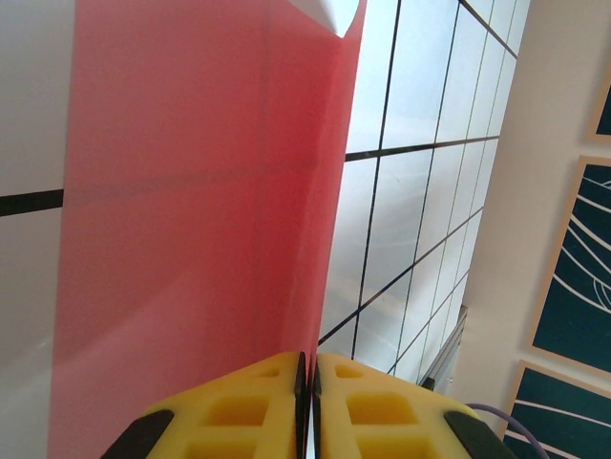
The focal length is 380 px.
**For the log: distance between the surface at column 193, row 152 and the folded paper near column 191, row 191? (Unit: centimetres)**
roughly 1.1 cm

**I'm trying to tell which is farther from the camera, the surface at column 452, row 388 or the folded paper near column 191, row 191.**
I'd go with the surface at column 452, row 388.

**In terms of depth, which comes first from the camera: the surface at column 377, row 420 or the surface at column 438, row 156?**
The surface at column 377, row 420 is closest.

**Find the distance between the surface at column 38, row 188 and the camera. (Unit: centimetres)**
It's about 7.9 cm away.

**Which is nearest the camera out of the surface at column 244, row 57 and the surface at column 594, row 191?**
The surface at column 244, row 57, I think.

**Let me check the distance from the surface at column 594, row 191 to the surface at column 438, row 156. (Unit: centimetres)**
Roughly 37.8 cm in a straight line.

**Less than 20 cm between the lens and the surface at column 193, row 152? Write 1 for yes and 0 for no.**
1

